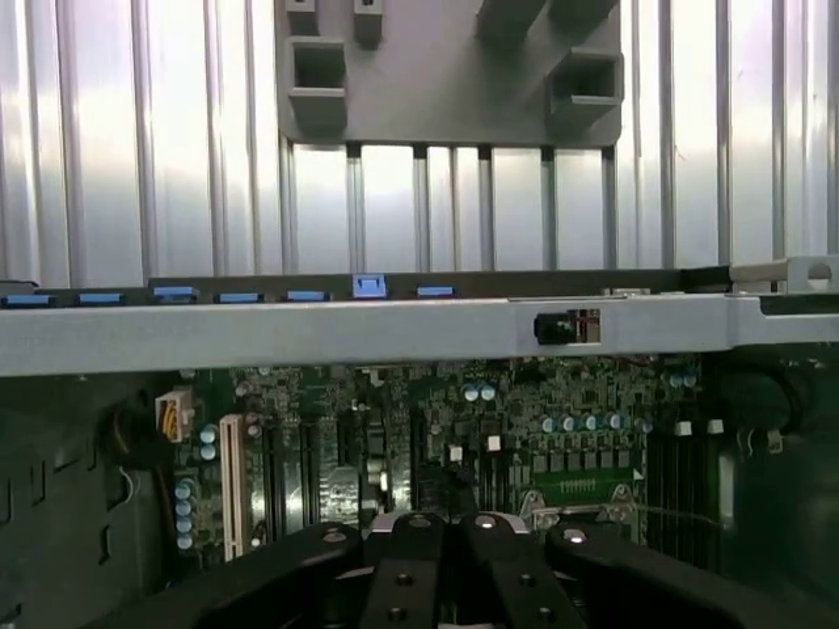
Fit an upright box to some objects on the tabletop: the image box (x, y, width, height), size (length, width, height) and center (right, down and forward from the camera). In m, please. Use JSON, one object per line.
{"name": "gray plastic fixture", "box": [287, 37, 60, 97], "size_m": [0.037, 0.029, 0.043], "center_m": [-0.055, -0.122, 0.283]}
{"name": "gray plastic fixture", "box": [545, 47, 78, 88], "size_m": [0.035, 0.033, 0.044], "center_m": [0.092, -0.127, 0.301]}

